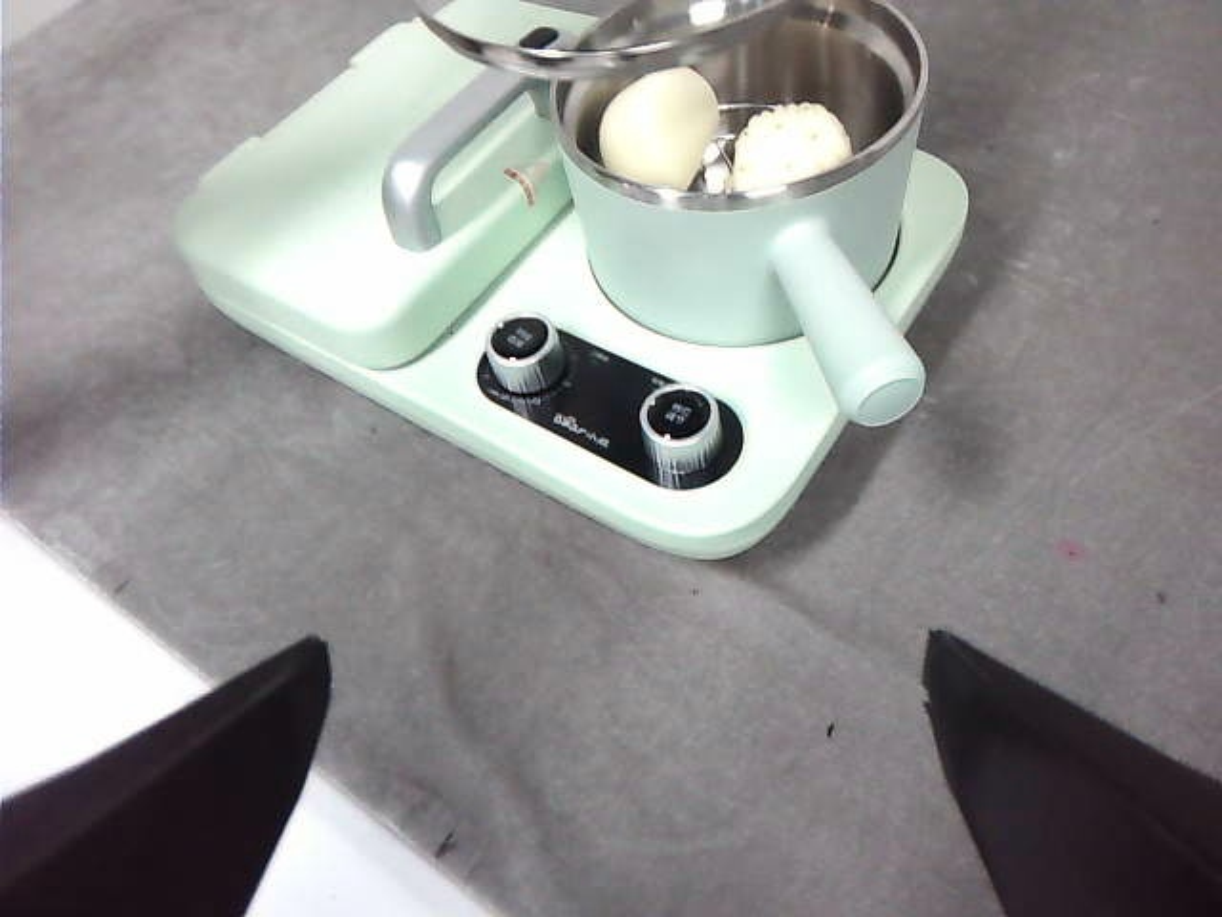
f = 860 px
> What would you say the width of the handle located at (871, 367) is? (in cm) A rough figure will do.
The width of the handle located at (871, 367) is 3 cm.
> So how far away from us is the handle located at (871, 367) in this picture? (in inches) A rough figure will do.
The handle located at (871, 367) appears at a camera distance of 12 in.
